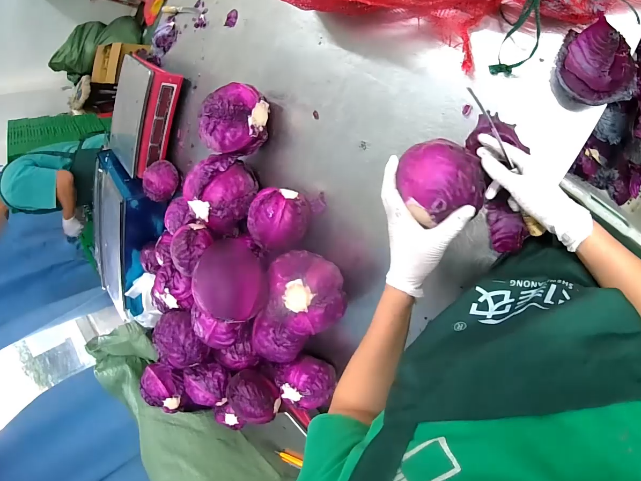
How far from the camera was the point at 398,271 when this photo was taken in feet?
1.22

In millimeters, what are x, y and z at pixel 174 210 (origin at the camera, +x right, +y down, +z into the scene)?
(-325, -59, 674)

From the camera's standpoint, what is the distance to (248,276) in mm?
447

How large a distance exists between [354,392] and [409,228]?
0.20 m

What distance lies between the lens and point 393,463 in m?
0.18

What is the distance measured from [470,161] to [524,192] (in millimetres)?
74

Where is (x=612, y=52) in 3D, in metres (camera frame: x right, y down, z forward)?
(0.349, -0.238, 0.237)

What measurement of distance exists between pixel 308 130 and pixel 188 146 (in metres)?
0.36

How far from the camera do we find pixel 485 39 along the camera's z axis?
1.162ft

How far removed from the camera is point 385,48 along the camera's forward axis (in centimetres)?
42.5

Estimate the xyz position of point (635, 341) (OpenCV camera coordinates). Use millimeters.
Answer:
(229, 84, 154)

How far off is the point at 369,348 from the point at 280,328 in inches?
9.18

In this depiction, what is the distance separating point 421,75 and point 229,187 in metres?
0.35

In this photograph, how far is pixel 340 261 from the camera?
57.9 centimetres

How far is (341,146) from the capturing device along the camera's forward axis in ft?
1.68

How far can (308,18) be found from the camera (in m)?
0.47

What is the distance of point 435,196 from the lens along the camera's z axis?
1.117 ft
